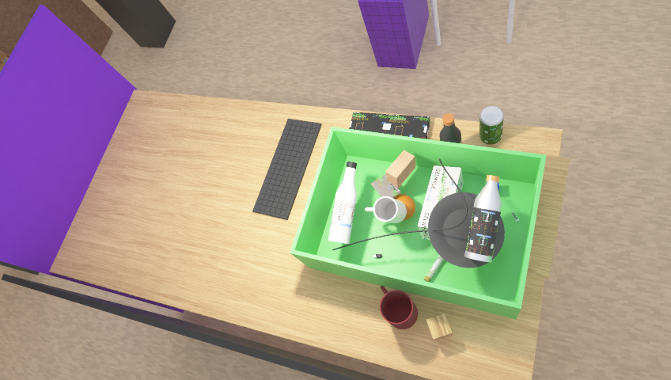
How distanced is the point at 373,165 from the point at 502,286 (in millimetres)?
531

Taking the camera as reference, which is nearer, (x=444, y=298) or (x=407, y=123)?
(x=444, y=298)

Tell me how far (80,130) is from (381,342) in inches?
52.22

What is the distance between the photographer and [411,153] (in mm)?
1417

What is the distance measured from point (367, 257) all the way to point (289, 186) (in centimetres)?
36.1

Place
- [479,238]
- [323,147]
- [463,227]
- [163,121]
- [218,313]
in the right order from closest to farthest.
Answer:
[479,238]
[463,227]
[218,313]
[323,147]
[163,121]

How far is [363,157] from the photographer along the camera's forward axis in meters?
1.547

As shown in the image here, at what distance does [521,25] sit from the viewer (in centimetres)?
262.6

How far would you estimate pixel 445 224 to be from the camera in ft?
4.100

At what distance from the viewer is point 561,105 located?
2382 millimetres

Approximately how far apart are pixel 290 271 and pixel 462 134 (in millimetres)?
687

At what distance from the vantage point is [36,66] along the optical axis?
1.564m

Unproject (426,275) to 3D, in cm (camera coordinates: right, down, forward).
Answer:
(25.6, 23.8, 133.1)

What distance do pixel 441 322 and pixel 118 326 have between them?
201.6cm

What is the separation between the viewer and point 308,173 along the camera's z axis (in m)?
1.585

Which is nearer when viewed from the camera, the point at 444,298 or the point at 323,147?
the point at 444,298

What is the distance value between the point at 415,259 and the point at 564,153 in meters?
1.313

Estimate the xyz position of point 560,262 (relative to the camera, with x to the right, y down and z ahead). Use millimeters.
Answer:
(996, 320, 2100)

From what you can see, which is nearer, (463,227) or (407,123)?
(463,227)

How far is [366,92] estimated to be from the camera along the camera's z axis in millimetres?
2733

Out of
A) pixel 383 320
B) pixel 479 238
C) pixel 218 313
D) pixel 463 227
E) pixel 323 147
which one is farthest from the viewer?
pixel 323 147

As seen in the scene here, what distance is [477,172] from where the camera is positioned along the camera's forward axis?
140.5 cm

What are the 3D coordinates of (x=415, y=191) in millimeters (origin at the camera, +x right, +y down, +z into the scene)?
(243, 6, 1453)
